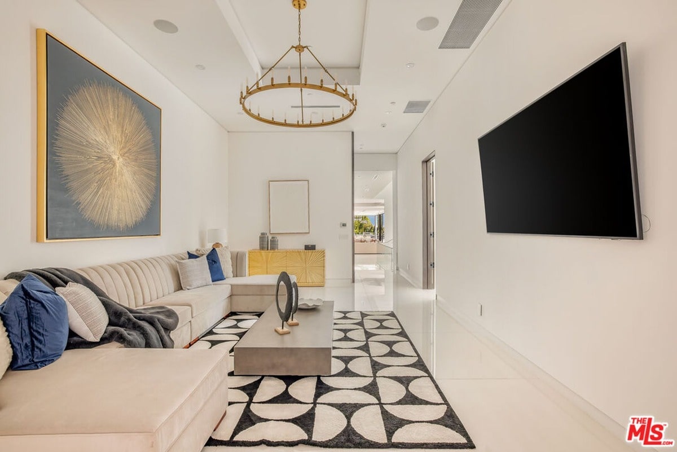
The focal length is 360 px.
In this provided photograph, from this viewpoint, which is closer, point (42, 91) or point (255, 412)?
point (255, 412)

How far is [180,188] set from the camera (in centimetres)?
525

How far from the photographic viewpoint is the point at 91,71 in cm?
329

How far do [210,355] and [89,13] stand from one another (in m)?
3.36

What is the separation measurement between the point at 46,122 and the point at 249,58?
2.29 meters

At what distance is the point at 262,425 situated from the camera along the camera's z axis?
6.89 ft

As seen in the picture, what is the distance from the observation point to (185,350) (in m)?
2.20

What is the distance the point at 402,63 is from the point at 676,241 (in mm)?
3427

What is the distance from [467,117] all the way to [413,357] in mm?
2797

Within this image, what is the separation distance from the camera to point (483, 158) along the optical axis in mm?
3570

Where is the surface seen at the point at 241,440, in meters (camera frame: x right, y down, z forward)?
(-0.53, 1.17, 1.96)

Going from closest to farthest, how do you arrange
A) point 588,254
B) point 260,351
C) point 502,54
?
point 588,254, point 260,351, point 502,54

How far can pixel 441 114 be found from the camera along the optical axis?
5.32 meters

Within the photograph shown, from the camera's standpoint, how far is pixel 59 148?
291 cm

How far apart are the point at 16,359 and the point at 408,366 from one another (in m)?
2.57

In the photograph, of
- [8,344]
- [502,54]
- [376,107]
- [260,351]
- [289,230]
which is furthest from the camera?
[289,230]

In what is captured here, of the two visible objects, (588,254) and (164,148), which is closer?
(588,254)

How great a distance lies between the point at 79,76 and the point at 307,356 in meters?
3.08

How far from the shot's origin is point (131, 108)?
12.9ft

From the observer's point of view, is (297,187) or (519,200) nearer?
(519,200)

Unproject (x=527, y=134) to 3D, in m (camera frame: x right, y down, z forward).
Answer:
(1.45, -0.70, 2.77)

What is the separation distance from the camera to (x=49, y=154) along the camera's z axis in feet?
9.25

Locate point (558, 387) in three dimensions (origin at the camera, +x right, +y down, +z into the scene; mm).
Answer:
(1539, 1128, 2512)
